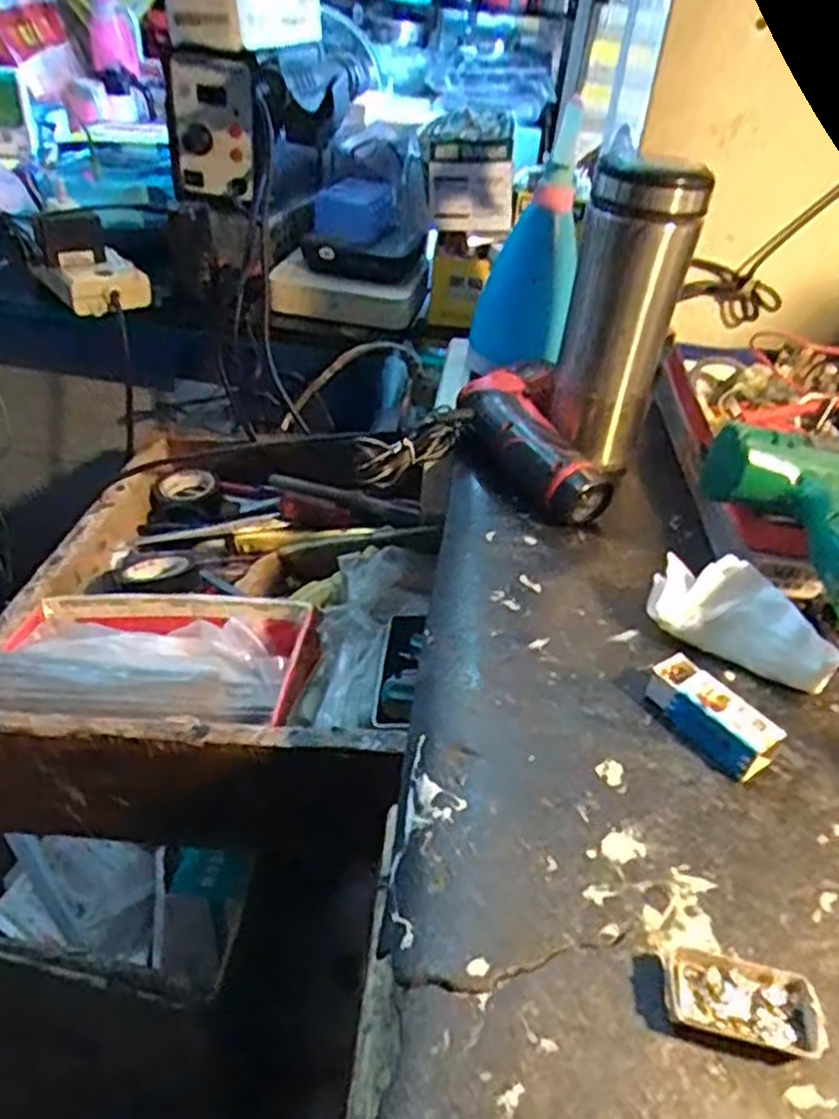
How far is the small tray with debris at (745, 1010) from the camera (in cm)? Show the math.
Edge pixels: (664, 984), (826, 1026)
Physical size ≈ 5.7 cm
Size in pixels = √((826 - 664)² + (1026 - 984)²) = 167 px
Focal length ≈ 780 px
Depth = focal length × physical size / size in pixels = 780 × 5.7 / 167 = 26.6 cm
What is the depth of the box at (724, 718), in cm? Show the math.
Edge pixels: (650, 671), (770, 763)
Physical size ≈ 7.0 cm
Size in pixels = √((770 - 650)² + (763 - 671)²) = 151 px
Depth = focal length × physical size / size in pixels = 780 × 7.0 / 151 = 36.2 cm
